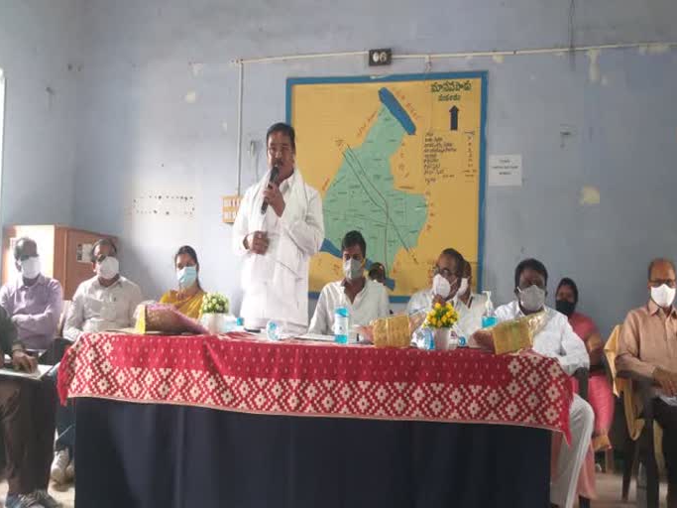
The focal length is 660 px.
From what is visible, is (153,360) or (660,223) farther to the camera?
(660,223)

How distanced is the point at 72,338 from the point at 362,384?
2424mm

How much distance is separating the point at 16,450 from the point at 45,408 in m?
0.21

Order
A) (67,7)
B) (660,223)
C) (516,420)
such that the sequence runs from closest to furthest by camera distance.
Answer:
(516,420) < (660,223) < (67,7)

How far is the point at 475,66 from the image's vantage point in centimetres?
487

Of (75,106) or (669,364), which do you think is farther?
(75,106)

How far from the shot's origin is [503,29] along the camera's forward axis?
485cm

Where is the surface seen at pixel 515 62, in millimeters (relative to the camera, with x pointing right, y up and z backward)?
(1295, 1401, -4814)

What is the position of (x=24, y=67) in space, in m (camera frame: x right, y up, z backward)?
(-2.40, 1.42, -4.99)

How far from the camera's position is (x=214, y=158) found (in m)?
5.30

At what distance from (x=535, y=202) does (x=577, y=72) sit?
97 cm

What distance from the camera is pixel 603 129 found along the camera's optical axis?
4701 millimetres

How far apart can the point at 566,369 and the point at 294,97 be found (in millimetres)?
3064

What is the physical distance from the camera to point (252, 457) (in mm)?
2356

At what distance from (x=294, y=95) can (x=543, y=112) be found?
187cm

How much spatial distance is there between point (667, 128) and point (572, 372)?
2.46 m

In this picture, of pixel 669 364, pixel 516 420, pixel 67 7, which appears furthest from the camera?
pixel 67 7

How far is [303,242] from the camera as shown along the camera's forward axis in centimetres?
303

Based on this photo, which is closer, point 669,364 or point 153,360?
point 153,360

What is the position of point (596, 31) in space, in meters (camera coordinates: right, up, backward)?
(1.84, 1.59, -4.72)

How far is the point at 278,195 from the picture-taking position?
295 centimetres

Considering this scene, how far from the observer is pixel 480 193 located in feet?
15.8

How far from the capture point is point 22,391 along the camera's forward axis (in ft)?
9.19
